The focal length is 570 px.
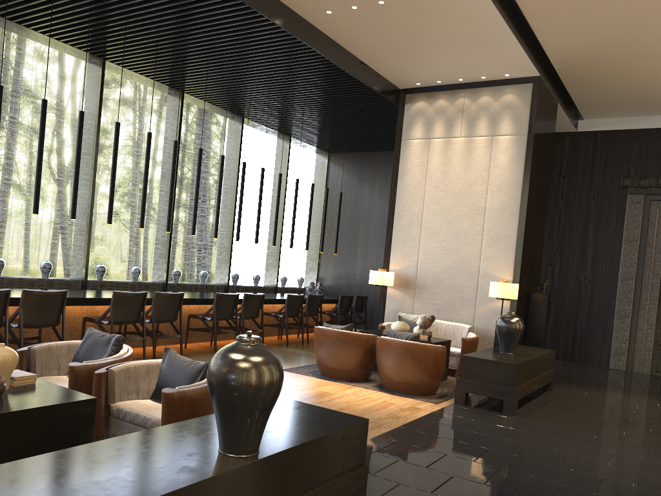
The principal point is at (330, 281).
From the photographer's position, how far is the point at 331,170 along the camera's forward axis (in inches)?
518

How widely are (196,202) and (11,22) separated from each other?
3.10m

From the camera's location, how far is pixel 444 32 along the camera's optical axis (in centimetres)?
674

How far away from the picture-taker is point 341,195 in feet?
38.0

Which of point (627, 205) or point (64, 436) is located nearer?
point (64, 436)

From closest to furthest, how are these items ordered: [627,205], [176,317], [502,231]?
[176,317] < [502,231] < [627,205]

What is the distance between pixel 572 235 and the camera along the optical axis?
1036 centimetres

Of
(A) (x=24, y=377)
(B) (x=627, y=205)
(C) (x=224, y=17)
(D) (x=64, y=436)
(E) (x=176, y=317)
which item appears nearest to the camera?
(D) (x=64, y=436)

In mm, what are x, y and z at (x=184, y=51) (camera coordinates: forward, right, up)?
(7454, -1899, 3005)

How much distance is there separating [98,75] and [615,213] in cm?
868

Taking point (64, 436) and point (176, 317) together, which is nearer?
point (64, 436)

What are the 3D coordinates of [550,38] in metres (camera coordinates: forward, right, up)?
(7.10, 2.74, 3.02)

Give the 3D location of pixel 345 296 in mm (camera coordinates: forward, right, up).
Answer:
(10446, 266, -272)

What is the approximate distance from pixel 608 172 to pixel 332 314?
18.1ft

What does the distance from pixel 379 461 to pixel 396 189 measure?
573cm

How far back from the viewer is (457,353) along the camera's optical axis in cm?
760

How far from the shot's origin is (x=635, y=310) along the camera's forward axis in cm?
978

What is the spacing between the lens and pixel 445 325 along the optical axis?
26.8ft

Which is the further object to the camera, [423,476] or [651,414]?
[651,414]

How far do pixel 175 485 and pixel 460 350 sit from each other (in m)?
6.30

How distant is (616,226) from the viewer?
10.00 m

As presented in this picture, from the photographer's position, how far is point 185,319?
8.28 meters

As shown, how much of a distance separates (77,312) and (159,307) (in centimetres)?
96
